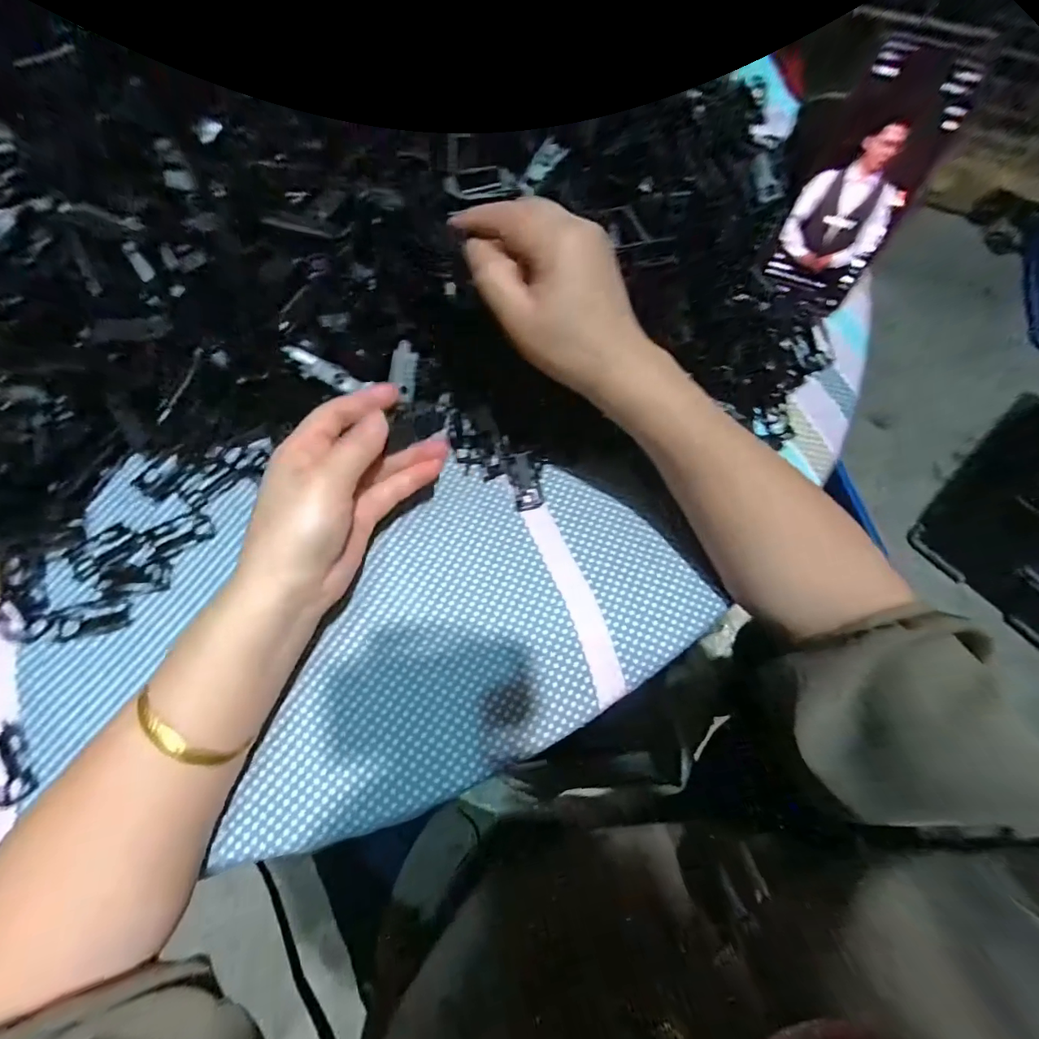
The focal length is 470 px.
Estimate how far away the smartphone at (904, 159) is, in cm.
34.0
